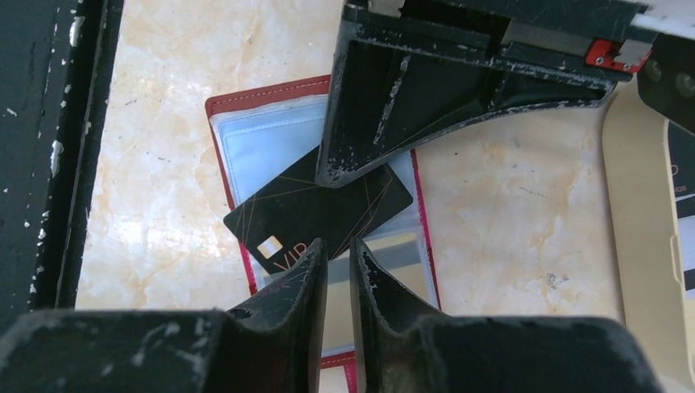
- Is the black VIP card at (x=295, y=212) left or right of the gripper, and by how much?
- 2.3 cm to the left
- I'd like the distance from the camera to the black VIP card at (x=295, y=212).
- approx. 18.6 cm
